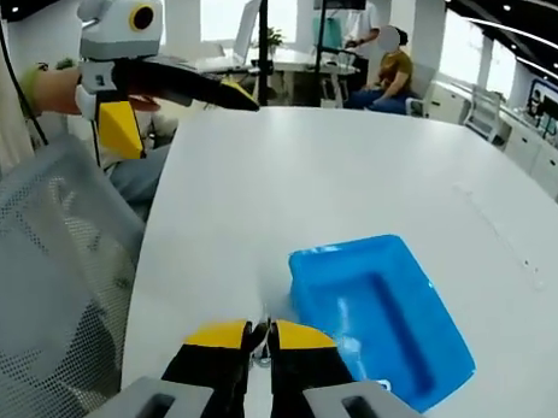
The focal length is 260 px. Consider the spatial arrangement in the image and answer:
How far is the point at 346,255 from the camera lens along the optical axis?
0.238 metres

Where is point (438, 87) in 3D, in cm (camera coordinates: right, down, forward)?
(209.2, -152.1, 254.0)

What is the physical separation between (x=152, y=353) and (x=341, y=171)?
0.397 m

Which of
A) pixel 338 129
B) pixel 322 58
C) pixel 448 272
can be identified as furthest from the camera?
pixel 322 58

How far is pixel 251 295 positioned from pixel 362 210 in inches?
8.24

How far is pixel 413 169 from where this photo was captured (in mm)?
485

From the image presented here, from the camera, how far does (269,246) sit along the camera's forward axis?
296mm

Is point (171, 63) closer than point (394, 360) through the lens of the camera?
No

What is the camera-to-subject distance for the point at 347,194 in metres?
0.389

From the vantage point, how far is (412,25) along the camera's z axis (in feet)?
8.187

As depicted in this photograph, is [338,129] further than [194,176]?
Yes

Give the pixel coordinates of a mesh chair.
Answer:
[16,300]

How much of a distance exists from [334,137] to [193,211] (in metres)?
0.377

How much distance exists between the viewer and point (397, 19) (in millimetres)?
2732

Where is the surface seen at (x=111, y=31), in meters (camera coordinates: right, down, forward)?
(-0.130, -0.140, 0.131)

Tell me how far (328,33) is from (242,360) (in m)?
1.987

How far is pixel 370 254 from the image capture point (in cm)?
24.9

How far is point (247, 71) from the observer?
2.298ft
